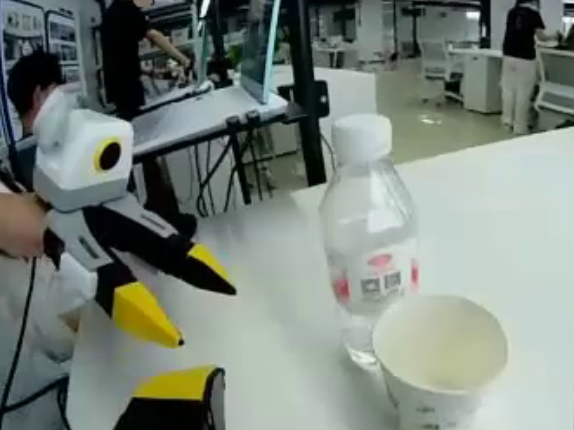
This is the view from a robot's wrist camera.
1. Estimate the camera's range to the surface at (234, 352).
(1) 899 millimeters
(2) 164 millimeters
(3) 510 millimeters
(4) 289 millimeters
(4)
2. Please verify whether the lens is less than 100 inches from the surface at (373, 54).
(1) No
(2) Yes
(1)
